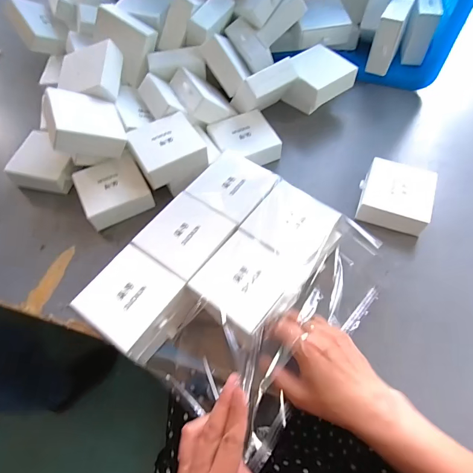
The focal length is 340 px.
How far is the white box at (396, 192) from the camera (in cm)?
49.1
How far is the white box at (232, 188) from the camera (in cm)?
46.6
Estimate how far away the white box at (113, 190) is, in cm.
51.6
